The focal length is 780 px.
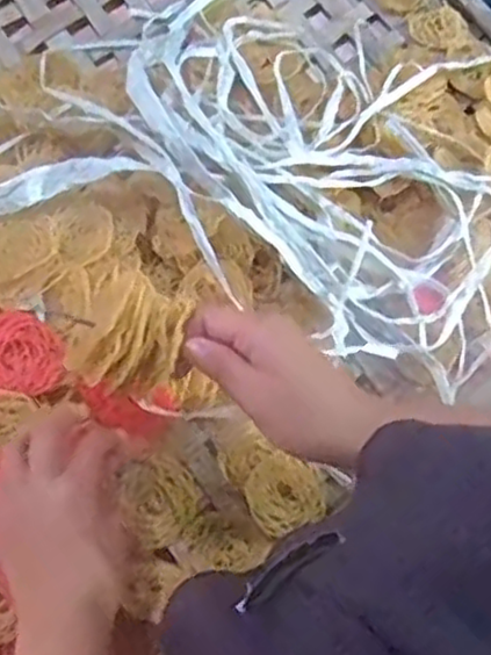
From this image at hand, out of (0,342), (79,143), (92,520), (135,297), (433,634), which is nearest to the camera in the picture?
(433,634)

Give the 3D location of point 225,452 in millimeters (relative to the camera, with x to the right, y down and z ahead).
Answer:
(-15, 95, 607)

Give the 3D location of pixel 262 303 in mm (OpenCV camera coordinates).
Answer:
(14, -20, 655)

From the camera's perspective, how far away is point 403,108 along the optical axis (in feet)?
2.310

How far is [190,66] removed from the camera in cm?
71.7

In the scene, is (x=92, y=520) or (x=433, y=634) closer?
(x=433, y=634)

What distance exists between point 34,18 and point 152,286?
30.6cm

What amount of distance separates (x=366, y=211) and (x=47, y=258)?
0.270m

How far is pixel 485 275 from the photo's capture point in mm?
630

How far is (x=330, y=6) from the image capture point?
748mm

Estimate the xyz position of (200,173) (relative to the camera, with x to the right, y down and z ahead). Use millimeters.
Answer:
(-36, -123, 619)

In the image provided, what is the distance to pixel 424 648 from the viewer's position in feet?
0.746

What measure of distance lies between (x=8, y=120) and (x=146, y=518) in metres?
0.354

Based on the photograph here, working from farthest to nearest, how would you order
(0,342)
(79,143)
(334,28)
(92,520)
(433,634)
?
(334,28), (79,143), (0,342), (92,520), (433,634)

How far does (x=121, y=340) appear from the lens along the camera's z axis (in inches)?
17.22

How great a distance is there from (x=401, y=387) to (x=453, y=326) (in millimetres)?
65

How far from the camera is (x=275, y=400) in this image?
44.9 centimetres

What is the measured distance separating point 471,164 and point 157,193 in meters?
0.277

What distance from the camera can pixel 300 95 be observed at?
2.289ft

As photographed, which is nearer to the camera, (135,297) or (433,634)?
(433,634)

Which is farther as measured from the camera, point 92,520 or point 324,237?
point 324,237

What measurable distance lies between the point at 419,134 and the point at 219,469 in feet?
1.094

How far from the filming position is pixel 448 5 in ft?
2.440
